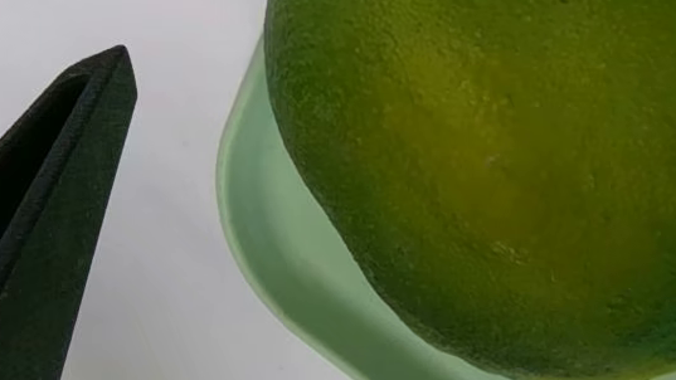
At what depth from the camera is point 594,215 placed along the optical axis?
8.5cm

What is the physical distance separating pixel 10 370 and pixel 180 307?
139 millimetres

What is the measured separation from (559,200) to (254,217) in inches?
4.35

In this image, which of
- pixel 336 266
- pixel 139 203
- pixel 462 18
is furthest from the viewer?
pixel 139 203

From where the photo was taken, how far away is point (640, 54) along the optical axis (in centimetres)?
8.2

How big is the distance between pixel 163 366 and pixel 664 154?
176mm

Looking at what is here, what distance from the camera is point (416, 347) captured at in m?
0.18

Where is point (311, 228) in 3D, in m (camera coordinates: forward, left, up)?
(0.187, 0.006, -0.008)

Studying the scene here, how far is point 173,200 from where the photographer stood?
0.679 feet

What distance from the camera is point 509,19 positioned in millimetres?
78

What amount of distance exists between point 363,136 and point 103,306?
17.2cm

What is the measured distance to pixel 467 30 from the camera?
3.05 inches

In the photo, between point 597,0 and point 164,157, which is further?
point 164,157

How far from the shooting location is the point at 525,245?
0.09m

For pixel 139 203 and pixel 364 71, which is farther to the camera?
pixel 139 203

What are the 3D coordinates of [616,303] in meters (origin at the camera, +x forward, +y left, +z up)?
(0.088, -0.030, -0.012)

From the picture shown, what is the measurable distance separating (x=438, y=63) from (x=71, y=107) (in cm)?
5.0

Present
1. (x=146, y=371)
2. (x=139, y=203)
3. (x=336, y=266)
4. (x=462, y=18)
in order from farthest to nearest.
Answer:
(x=146, y=371), (x=139, y=203), (x=336, y=266), (x=462, y=18)

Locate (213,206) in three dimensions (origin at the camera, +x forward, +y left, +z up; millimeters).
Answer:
(201, 30, -4)

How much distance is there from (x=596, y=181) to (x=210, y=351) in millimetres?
155

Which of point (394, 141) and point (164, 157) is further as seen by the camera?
point (164, 157)

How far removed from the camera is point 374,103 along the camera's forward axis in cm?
8.1

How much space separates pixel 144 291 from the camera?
0.23m
